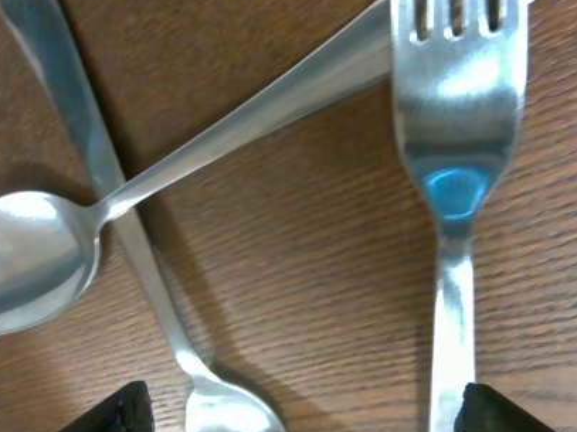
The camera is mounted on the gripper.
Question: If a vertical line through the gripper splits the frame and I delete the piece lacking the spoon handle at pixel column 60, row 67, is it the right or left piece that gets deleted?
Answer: Right.

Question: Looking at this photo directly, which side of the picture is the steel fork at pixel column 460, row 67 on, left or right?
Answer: Right.

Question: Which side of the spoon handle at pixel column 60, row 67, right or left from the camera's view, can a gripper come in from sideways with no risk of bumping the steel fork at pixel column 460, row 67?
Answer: Left.

